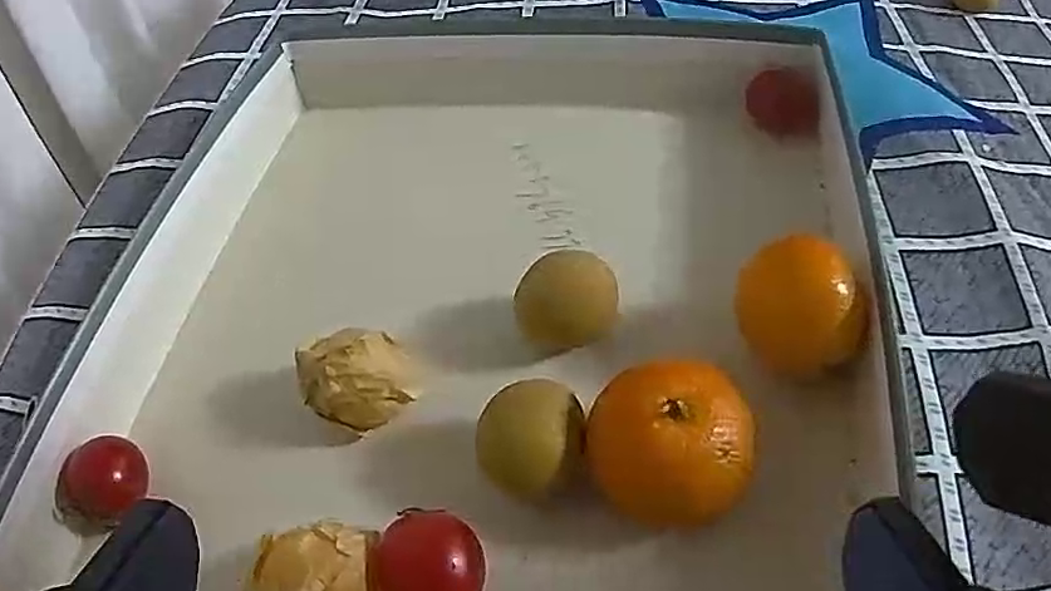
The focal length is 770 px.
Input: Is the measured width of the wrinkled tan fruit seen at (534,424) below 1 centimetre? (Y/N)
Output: N
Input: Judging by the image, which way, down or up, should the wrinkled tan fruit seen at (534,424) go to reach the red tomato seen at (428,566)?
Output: down
